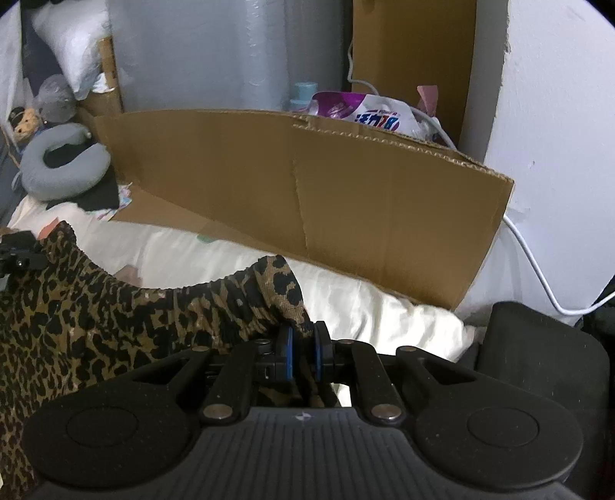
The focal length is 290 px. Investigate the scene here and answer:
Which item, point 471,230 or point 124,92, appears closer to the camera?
point 471,230

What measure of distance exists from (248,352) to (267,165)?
33.0 cm

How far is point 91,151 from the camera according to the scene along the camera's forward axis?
1.719ft

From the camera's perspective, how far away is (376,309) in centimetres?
33.5

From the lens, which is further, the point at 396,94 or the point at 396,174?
the point at 396,94

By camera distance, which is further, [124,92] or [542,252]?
[124,92]

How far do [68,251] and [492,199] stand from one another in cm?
40.4

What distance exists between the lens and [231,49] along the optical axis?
0.344 metres

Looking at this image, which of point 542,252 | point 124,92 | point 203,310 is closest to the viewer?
point 203,310

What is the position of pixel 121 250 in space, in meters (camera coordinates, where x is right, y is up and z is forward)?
(-0.337, 0.022, 0.440)

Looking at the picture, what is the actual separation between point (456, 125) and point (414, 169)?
0.377 meters

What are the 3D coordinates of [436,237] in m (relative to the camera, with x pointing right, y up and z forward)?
(0.138, 0.027, 0.292)

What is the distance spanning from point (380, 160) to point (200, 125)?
298mm

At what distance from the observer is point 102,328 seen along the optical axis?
0.175 metres

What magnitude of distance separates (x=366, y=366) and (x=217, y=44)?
487 mm

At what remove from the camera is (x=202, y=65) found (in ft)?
1.240

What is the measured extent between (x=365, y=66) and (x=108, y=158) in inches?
24.92

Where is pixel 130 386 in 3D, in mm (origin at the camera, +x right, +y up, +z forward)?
(-47, -32, 60)

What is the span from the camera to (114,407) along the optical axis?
50mm

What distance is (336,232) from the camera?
1.220 feet

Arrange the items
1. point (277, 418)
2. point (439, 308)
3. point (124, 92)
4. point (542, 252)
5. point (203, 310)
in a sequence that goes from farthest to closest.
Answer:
point (124, 92), point (439, 308), point (542, 252), point (203, 310), point (277, 418)

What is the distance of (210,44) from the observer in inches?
13.64

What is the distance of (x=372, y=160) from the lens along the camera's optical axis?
27.3 centimetres
